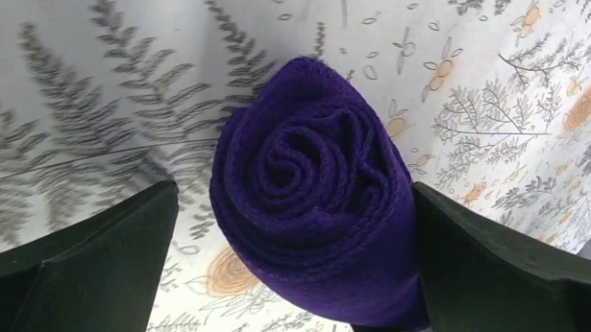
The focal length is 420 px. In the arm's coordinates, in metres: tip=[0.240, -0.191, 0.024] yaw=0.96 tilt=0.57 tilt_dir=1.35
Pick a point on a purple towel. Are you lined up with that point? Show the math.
Purple towel: pixel (313, 198)
Where the gripper would land: (260, 153)
Error right in the image ≈ -0.003 m
Error up in the image ≈ 0.015 m, after correcting for the viewing angle (in raw pixels, the point is below the landing spot)
Image right, in the arm's axes = (cos(yaw), sin(yaw)) = (cos(0.96), sin(0.96)) = (0.574, 0.819)
Image up, in the arm's axes = (-sin(yaw), cos(yaw)) = (-0.819, 0.574)
Move = error right × image right + error up × image up = -0.003 × (0.574, 0.819) + 0.015 × (-0.819, 0.574) = (-0.014, 0.006) m
New position = tip + move = (0.240, -0.191) + (-0.014, 0.006) = (0.226, -0.185) m
Length of the move = √((-0.014)² + 0.006²) = 0.015 m
Lined up (within 0.02 m)? 0.015 < 0.02, so yes
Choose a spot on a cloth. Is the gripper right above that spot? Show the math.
Cloth: pixel (98, 21)
Where the gripper would land: (260, 153)
Error right in the image ≈ -0.045 m
Error up in the image ≈ 0.064 m
Image right, in the arm's axes = (cos(yaw), sin(yaw)) = (cos(0.96), sin(0.96)) = (0.574, 0.819)
Image up, in the arm's axes = (-sin(yaw), cos(yaw)) = (-0.819, 0.574)
Move = error right × image right + error up × image up = -0.045 × (0.574, 0.819) + 0.064 × (-0.819, 0.574) = (-0.078, 0.000) m
New position = tip + move = (0.240, -0.191) + (-0.078, 0.000) = (0.162, -0.191) m
Length of the move = √((-0.078)² + 0.000²) = 0.078 m
Lined up (within 0.02 m)? 0.078 ≥ 0.02, so no
